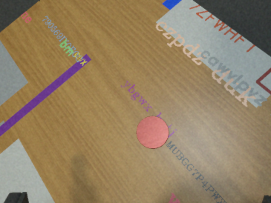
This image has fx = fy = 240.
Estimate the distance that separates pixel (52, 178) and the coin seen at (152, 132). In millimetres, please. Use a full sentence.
Pixel (52, 178) and the coin seen at (152, 132) are 80 millimetres apart.
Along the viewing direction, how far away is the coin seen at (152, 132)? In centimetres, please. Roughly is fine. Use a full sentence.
Looking through the camera, the coin seen at (152, 132) is about 17 centimetres away.
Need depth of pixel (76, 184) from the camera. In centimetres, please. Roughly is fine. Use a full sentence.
Pixel (76, 184) sits 17 centimetres from the camera.
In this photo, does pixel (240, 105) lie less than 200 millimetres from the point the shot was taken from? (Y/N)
Y
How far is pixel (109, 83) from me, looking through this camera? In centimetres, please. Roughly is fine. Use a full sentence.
Measured from the camera, pixel (109, 83) is 19 centimetres away.
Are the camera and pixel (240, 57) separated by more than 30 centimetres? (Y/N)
N
